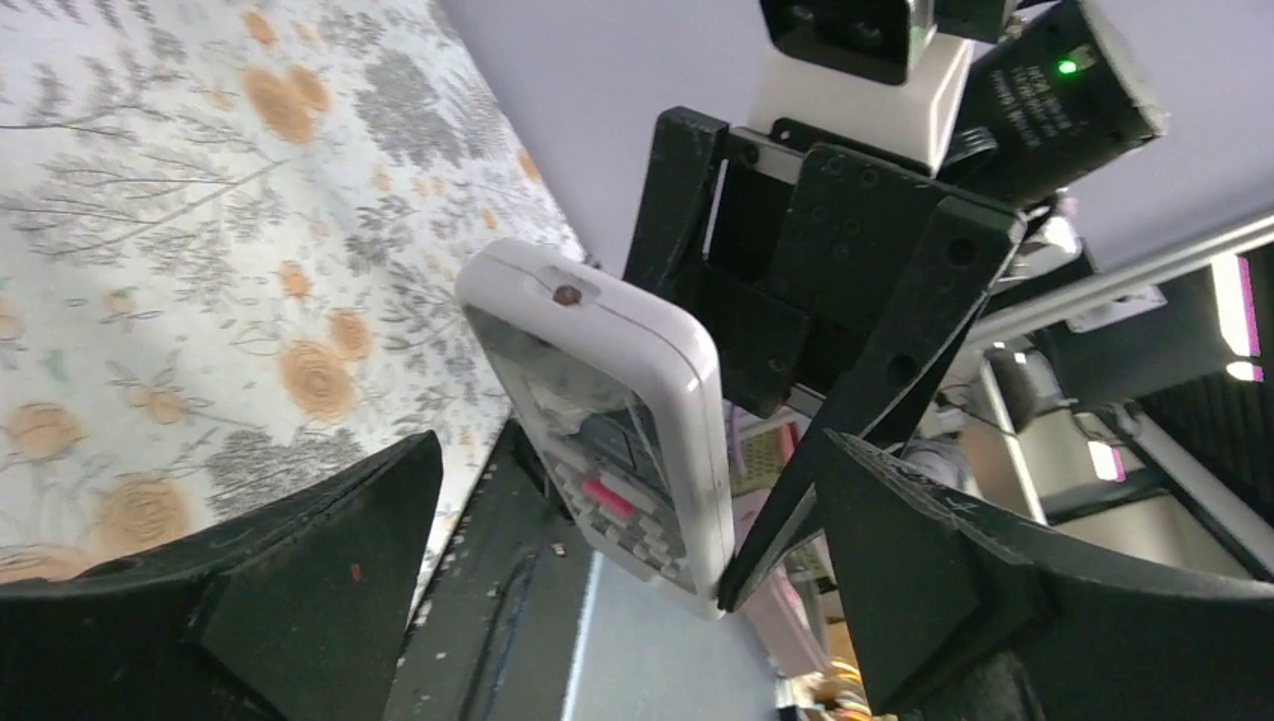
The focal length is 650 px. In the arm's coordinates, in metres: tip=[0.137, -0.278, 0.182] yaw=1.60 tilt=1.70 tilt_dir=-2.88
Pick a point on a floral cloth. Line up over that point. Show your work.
Floral cloth: pixel (268, 165)
Going straight down, the gripper lands at: (596, 463)
Offset right in the image ≈ -0.092 m
Offset up in the image ≈ 0.228 m
Image right, in the arm's axes = (cos(yaw), sin(yaw)) = (cos(1.60), sin(1.60)) = (-0.029, 1.000)
Image up, in the arm's axes = (-sin(yaw), cos(yaw)) = (-1.000, -0.029)
Move = offset right × image right + offset up × image up = -0.092 × (-0.029, 1.000) + 0.228 × (-1.000, -0.029) = (-0.225, -0.099) m
New position = tip + move = (0.137, -0.278) + (-0.225, -0.099) = (-0.088, -0.377) m
Distance to move = √((-0.225)² + (-0.099)²) = 0.246 m
Already lined up (within 0.02 m)? 0.246 ≥ 0.02, so no
